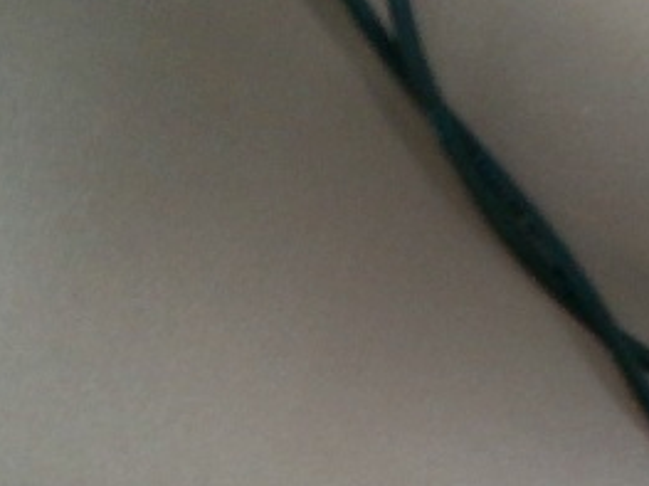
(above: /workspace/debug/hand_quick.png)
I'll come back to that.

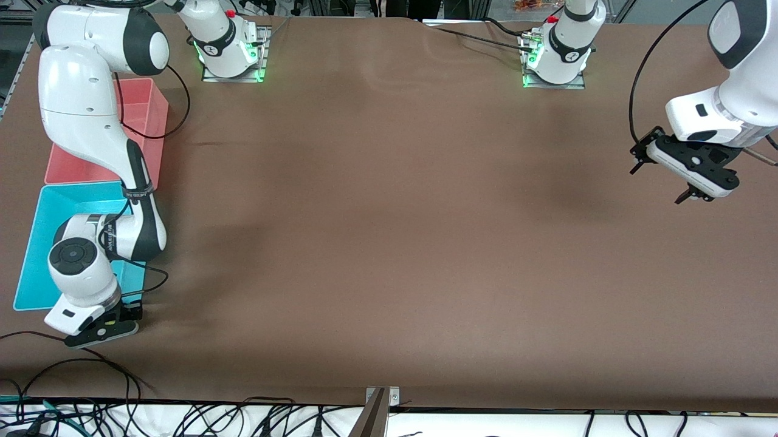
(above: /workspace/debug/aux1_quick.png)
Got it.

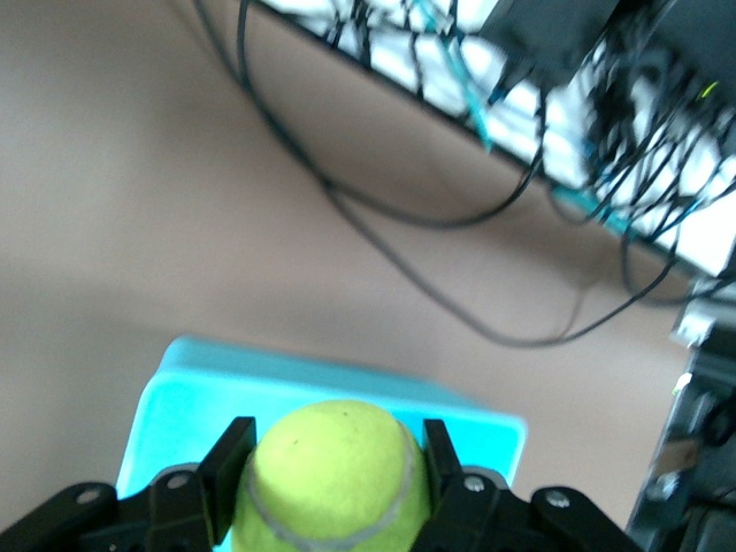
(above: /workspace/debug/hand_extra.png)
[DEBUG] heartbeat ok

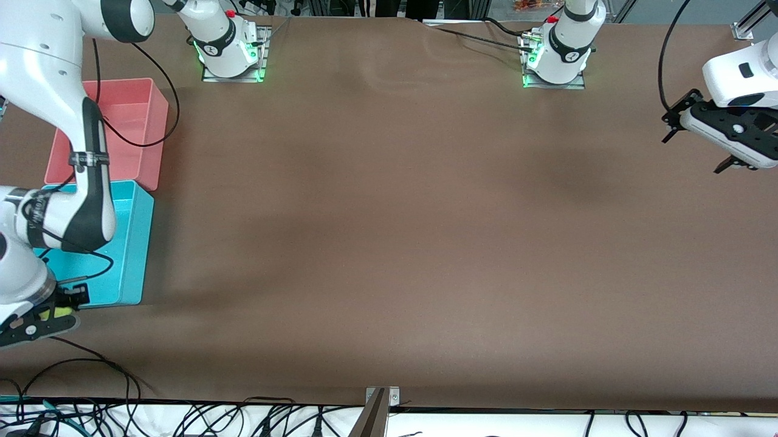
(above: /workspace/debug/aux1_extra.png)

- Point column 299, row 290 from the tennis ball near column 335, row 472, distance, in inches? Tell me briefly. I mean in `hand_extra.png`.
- That's roughly 8.4 in.
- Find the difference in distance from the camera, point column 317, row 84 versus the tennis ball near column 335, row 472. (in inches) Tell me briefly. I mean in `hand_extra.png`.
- Close to 7.8 in.
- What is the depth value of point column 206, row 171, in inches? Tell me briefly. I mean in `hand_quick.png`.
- Estimated at 7.2 in.
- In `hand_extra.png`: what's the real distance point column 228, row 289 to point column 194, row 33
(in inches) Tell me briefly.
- Estimated: 6.6 in.
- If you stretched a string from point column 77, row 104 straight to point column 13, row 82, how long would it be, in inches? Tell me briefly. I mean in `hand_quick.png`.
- They're about 0.4 in apart.
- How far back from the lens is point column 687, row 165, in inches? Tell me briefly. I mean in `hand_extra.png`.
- Roughly 19.4 in.
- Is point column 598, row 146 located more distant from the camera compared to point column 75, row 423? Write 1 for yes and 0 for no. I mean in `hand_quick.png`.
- 1
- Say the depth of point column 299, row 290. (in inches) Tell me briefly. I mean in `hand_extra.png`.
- 12.9 in or so.
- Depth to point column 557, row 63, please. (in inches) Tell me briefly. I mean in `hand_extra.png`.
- The depth is 14.9 in.
